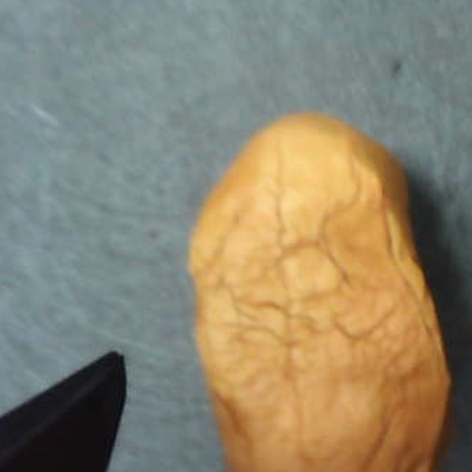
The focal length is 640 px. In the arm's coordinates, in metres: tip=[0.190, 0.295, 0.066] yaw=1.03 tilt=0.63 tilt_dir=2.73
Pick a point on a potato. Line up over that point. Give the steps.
Potato: at (314, 334)
Where the gripper would land: (323, 371)
Error right in the picture ≈ -0.001 m
Error up in the picture ≈ 0.006 m
Picture right, in the arm's axes = (cos(yaw), sin(yaw)) = (cos(1.03), sin(1.03)) = (0.515, 0.857)
Picture up, in the arm's axes = (-sin(yaw), cos(yaw)) = (-0.857, 0.515)
Move = error right × picture right + error up × picture up = -0.001 × (0.515, 0.857) + 0.006 × (-0.857, 0.515) = (-0.006, 0.002) m
New position = tip + move = (0.190, 0.295) + (-0.006, 0.002) = (0.184, 0.297) m
Distance to move = √((-0.006)² + 0.002²) = 0.006 m
Already lined up (within 0.02 m)? 0.006 < 0.02, so yes
